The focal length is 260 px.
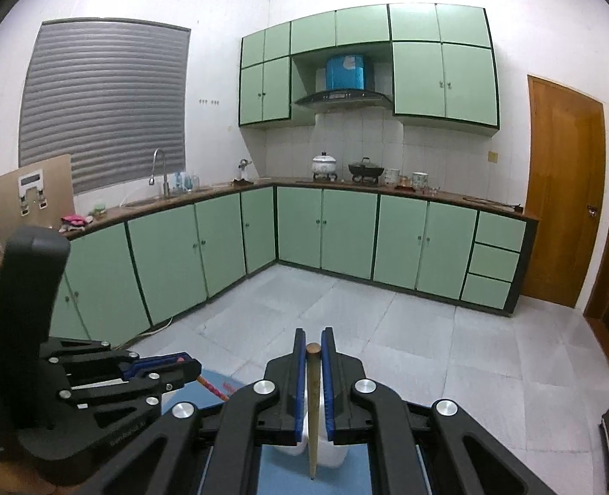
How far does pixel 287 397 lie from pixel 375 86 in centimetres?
260.8

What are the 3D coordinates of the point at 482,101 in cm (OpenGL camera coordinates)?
(120.2, 103.8, -130.4)

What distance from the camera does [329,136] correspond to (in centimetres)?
246.4

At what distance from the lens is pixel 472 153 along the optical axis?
5.952 feet

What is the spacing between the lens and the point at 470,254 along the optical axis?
5.225 ft

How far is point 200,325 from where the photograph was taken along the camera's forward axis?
1575 millimetres

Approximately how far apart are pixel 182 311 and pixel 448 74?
2495 millimetres

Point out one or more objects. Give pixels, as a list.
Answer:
- wooden chopstick (313,409)

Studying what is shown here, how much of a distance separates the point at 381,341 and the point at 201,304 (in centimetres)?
129.5

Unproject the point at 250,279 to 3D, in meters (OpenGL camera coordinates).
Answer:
(-0.467, -0.269, -2.227)

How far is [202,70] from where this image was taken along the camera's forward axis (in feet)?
6.208

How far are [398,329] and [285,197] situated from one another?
4.725 ft

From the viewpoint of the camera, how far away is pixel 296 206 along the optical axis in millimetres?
2261

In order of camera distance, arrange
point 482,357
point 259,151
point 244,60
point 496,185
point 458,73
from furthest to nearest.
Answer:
point 259,151, point 244,60, point 496,185, point 458,73, point 482,357

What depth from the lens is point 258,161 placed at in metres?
2.826

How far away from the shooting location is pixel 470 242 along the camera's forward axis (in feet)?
5.162

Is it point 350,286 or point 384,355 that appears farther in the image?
point 350,286

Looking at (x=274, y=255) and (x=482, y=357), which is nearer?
(x=482, y=357)
